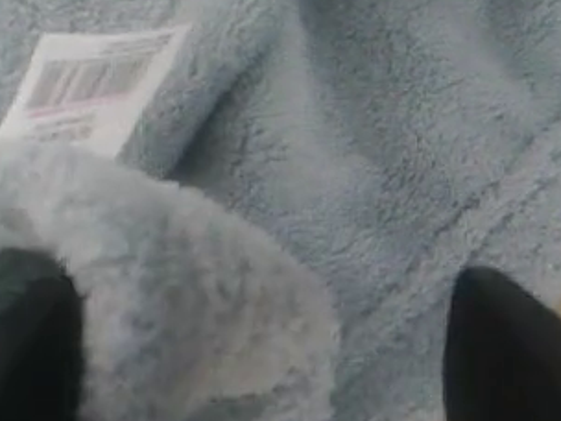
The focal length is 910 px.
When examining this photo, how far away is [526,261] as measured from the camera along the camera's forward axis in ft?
0.568

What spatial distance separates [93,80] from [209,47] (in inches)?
0.92

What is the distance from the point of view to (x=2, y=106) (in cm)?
17.4

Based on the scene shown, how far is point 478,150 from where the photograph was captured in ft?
0.582

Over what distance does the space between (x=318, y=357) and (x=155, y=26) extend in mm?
72

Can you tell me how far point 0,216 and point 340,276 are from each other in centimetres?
7.7

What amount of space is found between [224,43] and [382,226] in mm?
47

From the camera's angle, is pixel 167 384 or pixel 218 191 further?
pixel 218 191

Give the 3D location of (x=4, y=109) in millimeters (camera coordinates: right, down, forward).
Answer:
(-53, -19, 174)

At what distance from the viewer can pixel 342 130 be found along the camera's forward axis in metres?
0.181

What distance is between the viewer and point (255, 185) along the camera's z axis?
0.570ft

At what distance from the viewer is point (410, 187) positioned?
0.179 meters

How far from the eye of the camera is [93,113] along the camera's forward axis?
170 mm

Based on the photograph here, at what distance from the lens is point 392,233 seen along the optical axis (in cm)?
17.7

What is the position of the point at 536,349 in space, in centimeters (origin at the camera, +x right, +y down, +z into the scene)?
(2.6, 1.4, 9.5)

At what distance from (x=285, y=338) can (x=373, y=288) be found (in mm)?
44

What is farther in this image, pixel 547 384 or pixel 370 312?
pixel 370 312

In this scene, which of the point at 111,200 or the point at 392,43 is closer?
the point at 111,200

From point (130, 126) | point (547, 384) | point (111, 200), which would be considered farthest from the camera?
point (130, 126)

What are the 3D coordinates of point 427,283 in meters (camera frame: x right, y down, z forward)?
(0.028, 0.014, 0.174)

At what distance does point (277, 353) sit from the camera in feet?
0.437

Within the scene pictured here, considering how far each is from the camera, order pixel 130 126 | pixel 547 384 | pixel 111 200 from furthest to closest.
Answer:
pixel 130 126
pixel 111 200
pixel 547 384

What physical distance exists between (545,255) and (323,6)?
0.217ft
